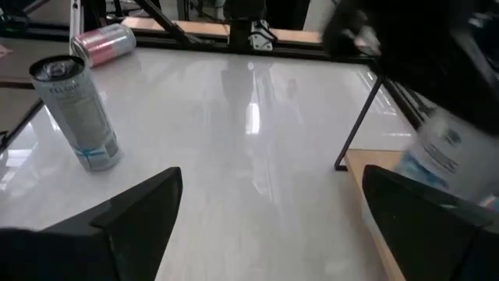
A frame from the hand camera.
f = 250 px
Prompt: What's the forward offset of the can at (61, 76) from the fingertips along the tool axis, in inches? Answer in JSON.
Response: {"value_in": 7.3}

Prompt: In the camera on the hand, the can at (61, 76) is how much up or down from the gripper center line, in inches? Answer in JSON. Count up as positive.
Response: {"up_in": 1.0}

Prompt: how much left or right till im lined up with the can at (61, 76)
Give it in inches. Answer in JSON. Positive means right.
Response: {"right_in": -8.5}

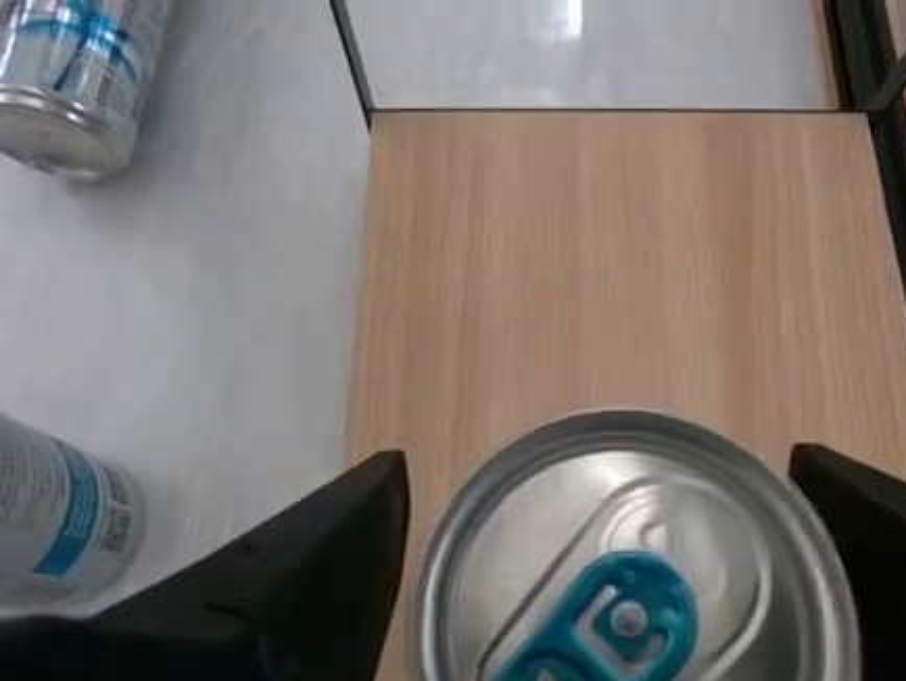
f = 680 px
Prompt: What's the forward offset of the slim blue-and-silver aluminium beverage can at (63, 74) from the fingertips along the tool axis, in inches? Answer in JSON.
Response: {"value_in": 7.6}

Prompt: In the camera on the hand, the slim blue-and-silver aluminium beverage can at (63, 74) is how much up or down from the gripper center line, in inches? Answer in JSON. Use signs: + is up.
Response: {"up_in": 2.9}

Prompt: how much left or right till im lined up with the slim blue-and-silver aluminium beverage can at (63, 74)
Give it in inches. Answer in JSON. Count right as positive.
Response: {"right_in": -7.7}

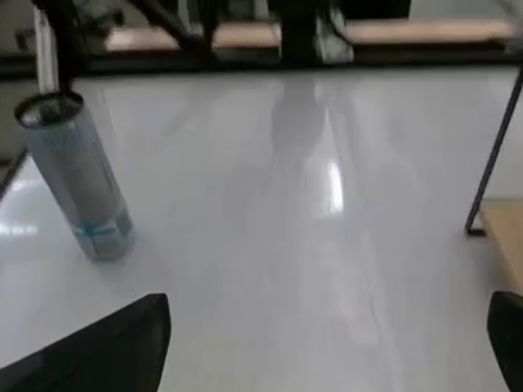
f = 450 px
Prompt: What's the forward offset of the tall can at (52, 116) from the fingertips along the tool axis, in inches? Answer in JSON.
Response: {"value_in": 11.0}

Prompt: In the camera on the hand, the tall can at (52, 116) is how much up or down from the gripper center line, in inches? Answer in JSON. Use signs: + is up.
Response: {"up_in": 1.1}

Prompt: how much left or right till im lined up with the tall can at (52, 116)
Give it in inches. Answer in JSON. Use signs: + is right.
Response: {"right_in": -8.1}

